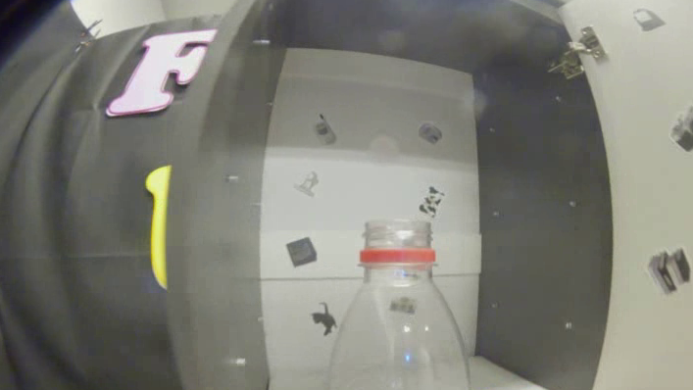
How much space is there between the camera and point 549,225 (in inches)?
13.43

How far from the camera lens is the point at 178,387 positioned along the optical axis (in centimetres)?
44.3

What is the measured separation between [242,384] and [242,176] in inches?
8.68

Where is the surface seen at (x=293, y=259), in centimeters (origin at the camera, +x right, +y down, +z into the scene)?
(-7.9, 10.4, 44.6)

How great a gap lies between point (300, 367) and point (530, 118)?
0.560m

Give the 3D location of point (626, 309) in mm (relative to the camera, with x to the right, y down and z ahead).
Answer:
(268, 110, 191)

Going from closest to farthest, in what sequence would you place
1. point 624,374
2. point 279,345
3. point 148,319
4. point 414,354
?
point 414,354
point 624,374
point 279,345
point 148,319

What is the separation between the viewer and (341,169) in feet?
1.619

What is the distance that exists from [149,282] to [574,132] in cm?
73.5

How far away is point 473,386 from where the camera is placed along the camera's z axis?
329 mm

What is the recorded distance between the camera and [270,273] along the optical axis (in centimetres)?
43.4

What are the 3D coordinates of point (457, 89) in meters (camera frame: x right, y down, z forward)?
(0.205, -0.248, 0.567)

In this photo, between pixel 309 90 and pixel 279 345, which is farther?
pixel 309 90

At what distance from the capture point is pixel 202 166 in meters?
0.172

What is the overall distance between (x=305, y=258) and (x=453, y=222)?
252 millimetres

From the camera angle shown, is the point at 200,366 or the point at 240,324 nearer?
the point at 200,366

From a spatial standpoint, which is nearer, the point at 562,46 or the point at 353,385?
the point at 353,385

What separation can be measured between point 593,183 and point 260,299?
1.528 feet

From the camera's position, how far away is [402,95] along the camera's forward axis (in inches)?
21.38

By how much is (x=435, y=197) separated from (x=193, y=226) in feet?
1.377

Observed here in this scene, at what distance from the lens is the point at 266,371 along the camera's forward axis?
370 millimetres

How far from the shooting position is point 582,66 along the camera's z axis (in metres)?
0.277

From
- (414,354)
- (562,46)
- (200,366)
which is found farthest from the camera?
(562,46)
